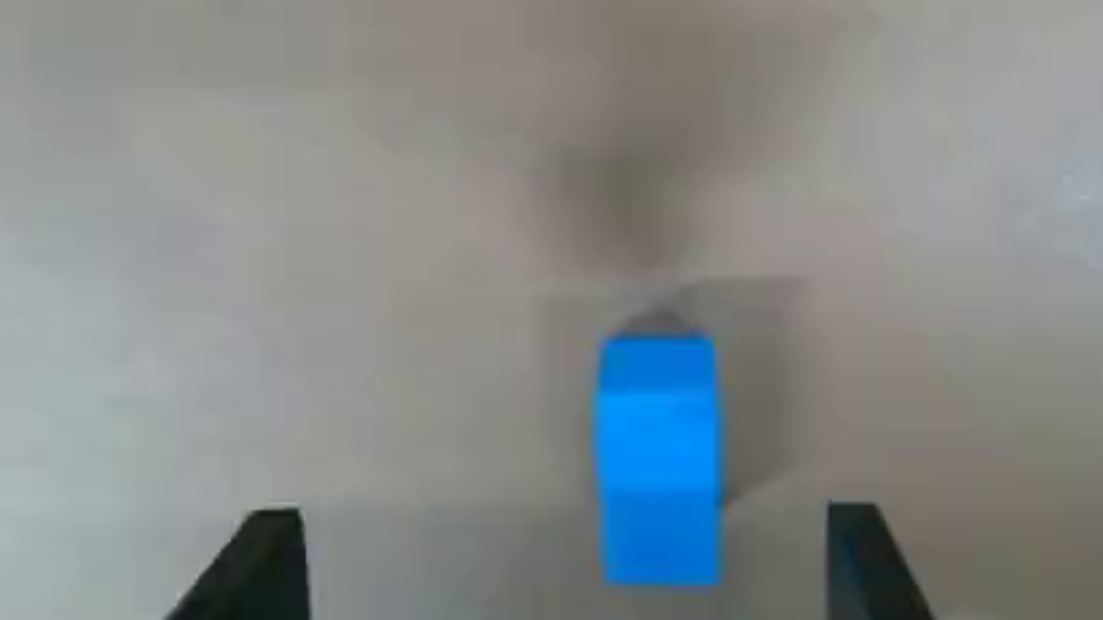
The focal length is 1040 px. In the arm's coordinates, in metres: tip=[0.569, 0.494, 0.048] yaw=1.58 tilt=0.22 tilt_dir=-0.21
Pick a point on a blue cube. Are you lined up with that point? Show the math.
Blue cube: pixel (656, 460)
Where the gripper would land: (596, 387)
Gap right in the image ≈ 0.012 m
Gap up in the image ≈ 0.004 m
Image right, in the arm's axes = (cos(yaw), sin(yaw)) = (cos(1.58), sin(1.58)) = (-0.009, 1.000)
Image up, in the arm's axes = (-sin(yaw), cos(yaw)) = (-1.000, -0.009)
Move = gap right · image right + gap up · image up = 0.012 · (-0.009, 1.000) + 0.004 · (-1.000, -0.009) = (-0.004, 0.012) m
Goal = tip + move = (0.569, 0.494) + (-0.004, 0.012) = (0.565, 0.506) m
Length of the move = √((-0.004)² + 0.012²) = 0.013 m
Lined up (within 0.02 m)? 0.013 < 0.02, so yes
